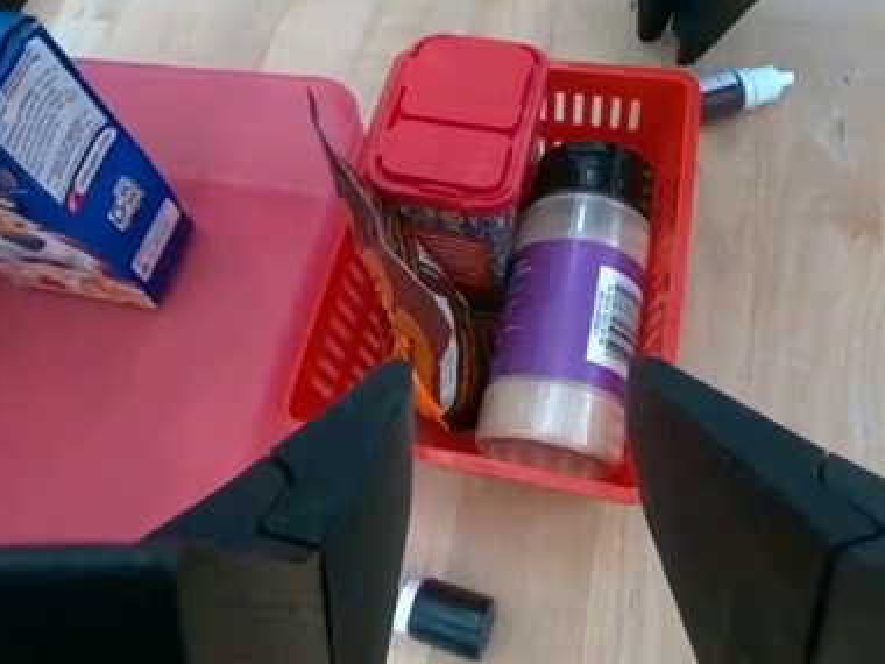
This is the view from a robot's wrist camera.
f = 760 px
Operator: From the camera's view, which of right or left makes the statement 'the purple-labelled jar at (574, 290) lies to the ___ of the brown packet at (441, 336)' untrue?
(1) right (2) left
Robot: 2
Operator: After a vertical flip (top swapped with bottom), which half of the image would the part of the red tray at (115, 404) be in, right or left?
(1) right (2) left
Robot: 2
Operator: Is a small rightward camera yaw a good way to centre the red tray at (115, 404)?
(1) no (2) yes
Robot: 1
